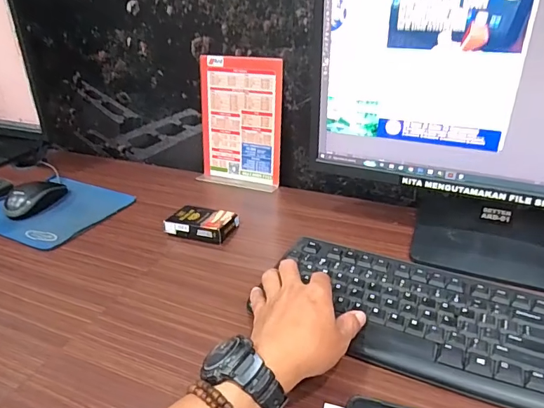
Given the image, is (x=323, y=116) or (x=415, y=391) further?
(x=323, y=116)

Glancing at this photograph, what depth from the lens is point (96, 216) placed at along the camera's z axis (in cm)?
66.4

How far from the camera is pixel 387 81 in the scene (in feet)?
1.733

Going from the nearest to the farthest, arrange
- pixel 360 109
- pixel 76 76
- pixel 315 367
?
pixel 315 367
pixel 360 109
pixel 76 76

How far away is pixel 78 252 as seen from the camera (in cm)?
58.6

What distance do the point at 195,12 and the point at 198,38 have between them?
4.0cm

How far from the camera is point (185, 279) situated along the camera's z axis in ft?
1.725

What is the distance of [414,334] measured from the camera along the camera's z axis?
0.414 meters

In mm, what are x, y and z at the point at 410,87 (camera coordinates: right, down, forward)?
(167, -141, 520)

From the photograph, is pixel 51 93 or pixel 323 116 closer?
pixel 323 116

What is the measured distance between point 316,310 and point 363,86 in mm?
309

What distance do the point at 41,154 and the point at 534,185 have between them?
2.948 ft

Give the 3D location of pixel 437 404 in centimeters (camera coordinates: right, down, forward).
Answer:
(14.0, 17.0, 36.2)

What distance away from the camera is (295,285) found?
39.7cm

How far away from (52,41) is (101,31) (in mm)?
131

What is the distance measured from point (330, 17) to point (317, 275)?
31.7 cm

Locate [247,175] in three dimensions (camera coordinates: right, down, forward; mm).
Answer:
(-45, -51, 779)

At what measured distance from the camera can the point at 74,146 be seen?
3.241 ft

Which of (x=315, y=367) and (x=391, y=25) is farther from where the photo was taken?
(x=391, y=25)

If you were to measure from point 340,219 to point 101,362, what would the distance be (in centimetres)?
38.6

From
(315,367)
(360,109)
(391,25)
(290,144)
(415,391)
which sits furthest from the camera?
(290,144)

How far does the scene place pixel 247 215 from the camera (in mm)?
665

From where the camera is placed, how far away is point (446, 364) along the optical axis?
0.384 metres
